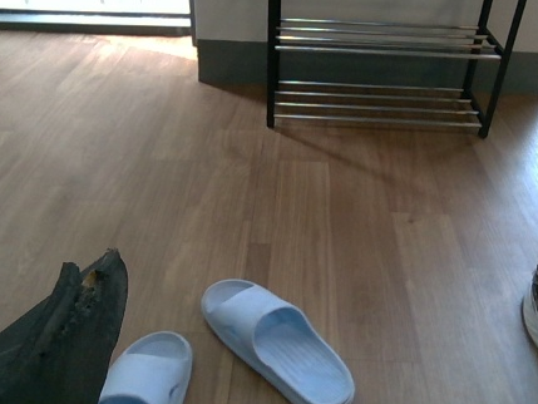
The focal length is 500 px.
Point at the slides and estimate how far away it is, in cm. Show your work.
Pixel: (277, 344)
Edges: (257, 372), (305, 317)
Size in pixels = √((305 - 257)² + (372 - 317)²) = 73 px
Real size ≈ 9.1 cm
Depth = focal length × real size / size in pixels = 500 × 9.1 / 73 = 62.3 cm
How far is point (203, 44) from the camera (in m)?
1.313
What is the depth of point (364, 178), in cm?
98.1
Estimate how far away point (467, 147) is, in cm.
108.5
